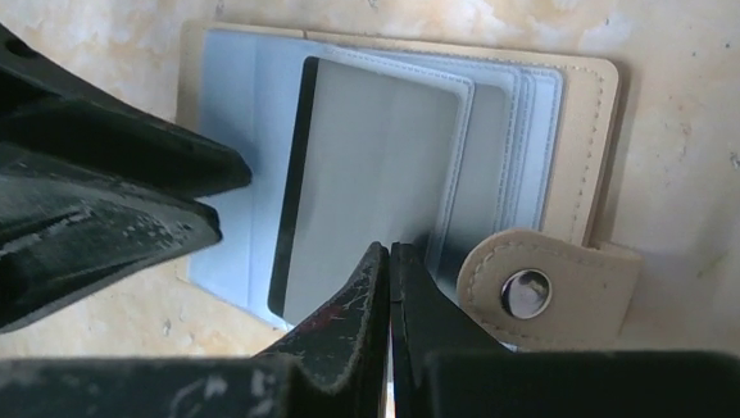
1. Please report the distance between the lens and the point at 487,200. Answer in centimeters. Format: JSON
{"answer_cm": 14.0}
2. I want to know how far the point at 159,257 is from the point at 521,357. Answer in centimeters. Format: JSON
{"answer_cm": 15.5}
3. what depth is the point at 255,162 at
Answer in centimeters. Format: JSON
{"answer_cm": 19.7}
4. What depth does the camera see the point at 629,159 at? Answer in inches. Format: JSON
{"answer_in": 4.7}
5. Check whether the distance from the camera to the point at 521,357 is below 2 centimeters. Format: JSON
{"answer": false}
